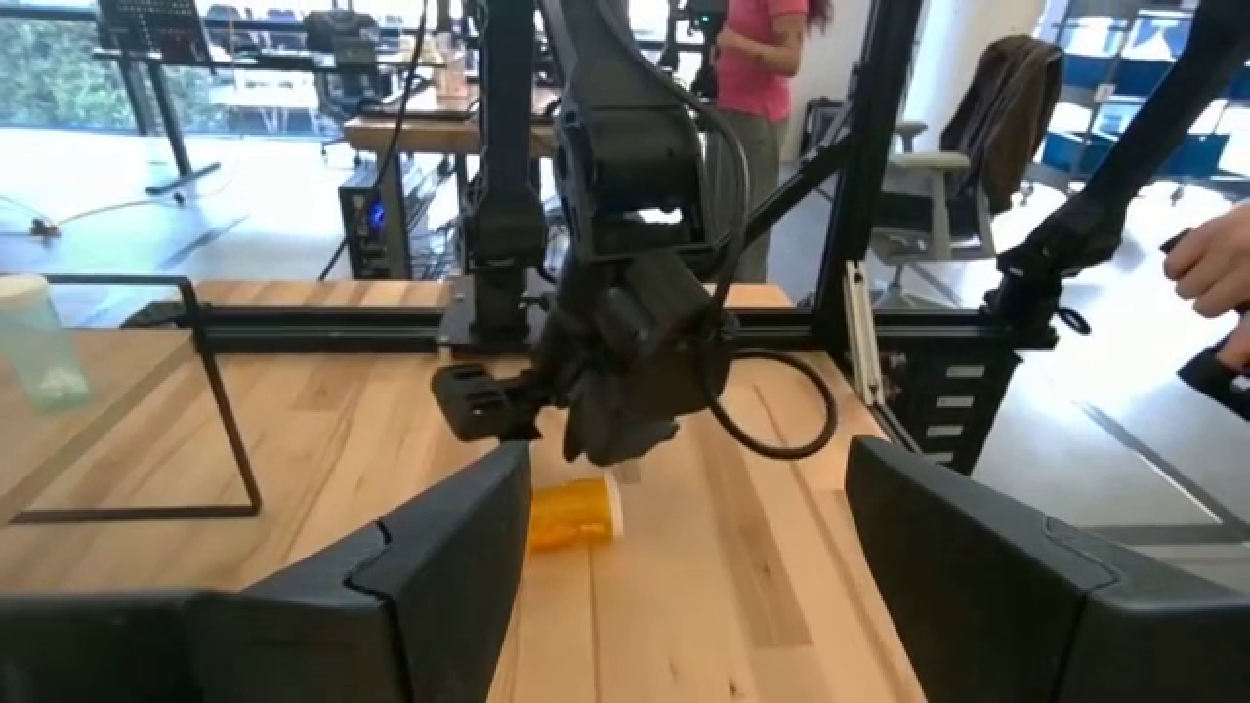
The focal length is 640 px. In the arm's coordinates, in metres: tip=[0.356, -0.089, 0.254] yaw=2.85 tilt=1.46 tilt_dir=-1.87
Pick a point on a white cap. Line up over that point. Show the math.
White cap: at (24, 289)
Where the gripper would land: below the image
Offset right in the image ≈ -0.276 m
Offset up in the image ≈ 0.171 m
Image right, in the arm's axes = (cos(yaw), sin(yaw)) = (cos(2.85), sin(2.85)) = (-0.958, 0.287)
Image up, in the arm's axes = (-sin(yaw), cos(yaw)) = (-0.287, -0.958)
Move = offset right · image right + offset up · image up = -0.276 · (-0.958, 0.287) + 0.171 · (-0.287, -0.958) = (0.215, -0.243) m
New position = tip + move = (0.356, -0.089) + (0.215, -0.243) = (0.571, -0.332) m
Distance to move = √(0.215² + (-0.243)²) = 0.324 m
Lined up already (within 0.02 m)? 0.324 ≥ 0.02, so no
